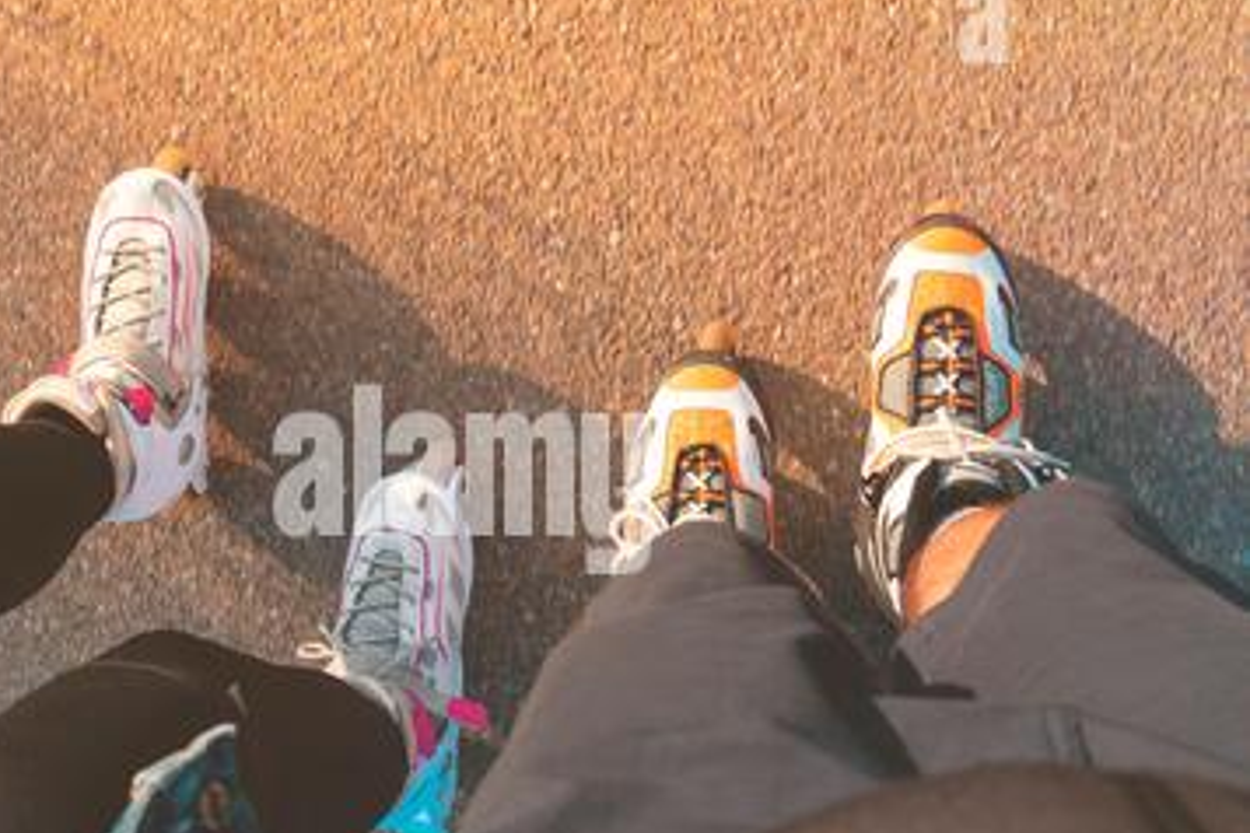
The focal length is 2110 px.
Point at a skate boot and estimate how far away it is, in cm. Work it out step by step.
Location: (940, 397)
Opposite edges: (901, 621), (964, 218)
Span in pixels = √((964 − 901)² + (621 − 218)²) = 408 px
Real span ≈ 28.0 cm
Depth = focal length × real span / span in pixels = 2110 × 28.0 / 408 = 144.8 cm
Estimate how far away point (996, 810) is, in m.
0.947
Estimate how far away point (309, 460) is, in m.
1.547
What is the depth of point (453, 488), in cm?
151.8
